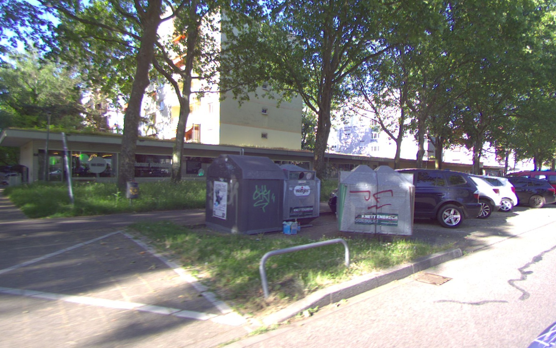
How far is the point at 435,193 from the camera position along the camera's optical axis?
9503mm

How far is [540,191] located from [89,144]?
28.1 metres

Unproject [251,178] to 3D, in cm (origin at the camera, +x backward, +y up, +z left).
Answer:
(-724, -9, 57)

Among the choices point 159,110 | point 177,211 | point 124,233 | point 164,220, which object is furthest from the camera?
point 159,110

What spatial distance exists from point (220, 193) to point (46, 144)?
16.9 m

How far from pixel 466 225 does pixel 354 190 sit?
5.00 meters

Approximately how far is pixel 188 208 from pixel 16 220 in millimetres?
4340

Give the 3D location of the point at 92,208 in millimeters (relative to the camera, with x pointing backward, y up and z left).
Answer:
(-9158, -926, 5138)

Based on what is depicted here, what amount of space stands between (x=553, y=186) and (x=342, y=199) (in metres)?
15.2

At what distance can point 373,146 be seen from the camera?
72.3 meters

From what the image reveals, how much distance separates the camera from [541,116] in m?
28.5

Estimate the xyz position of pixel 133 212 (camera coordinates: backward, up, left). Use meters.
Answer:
(-9.39, -1.05, 4.10)

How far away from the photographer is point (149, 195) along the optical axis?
453 inches

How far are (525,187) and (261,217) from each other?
50.6ft

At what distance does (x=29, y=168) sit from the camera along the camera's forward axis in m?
23.5

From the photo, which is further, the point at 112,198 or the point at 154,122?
the point at 154,122

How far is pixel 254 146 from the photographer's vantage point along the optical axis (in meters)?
31.9

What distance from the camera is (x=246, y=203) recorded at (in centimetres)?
717

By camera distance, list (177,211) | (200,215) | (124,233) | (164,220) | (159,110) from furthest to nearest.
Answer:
(159,110), (177,211), (200,215), (164,220), (124,233)

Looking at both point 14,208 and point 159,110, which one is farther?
point 159,110

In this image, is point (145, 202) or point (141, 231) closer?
point (141, 231)

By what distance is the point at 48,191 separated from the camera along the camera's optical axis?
11529 millimetres

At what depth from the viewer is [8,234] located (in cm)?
640
